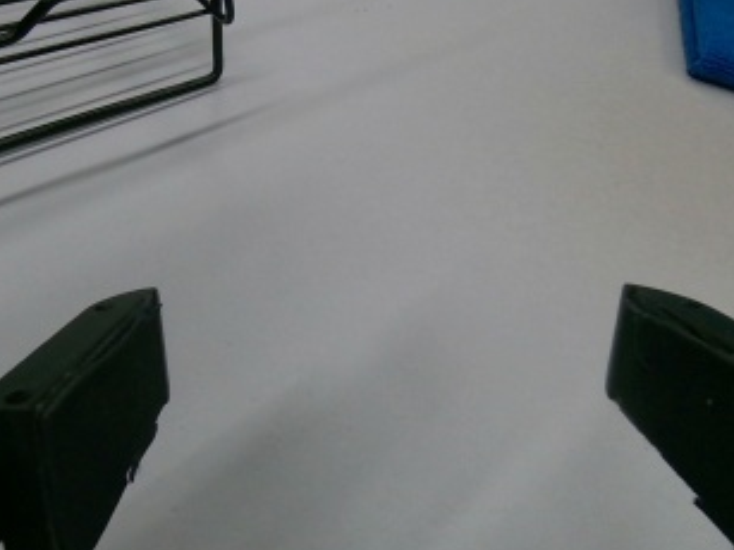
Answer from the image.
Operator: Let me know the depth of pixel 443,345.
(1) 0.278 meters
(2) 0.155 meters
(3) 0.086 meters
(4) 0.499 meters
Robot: (2) 0.155 meters
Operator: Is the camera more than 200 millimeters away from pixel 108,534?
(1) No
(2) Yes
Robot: (1) No
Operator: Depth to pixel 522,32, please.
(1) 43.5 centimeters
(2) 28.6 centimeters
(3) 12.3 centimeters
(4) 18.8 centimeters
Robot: (2) 28.6 centimeters
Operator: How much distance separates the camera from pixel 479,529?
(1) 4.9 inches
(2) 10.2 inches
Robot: (1) 4.9 inches
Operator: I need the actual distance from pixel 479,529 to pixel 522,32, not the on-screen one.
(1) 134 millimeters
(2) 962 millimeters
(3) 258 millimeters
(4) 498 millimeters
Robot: (3) 258 millimeters
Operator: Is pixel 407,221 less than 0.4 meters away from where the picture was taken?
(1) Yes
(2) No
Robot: (1) Yes
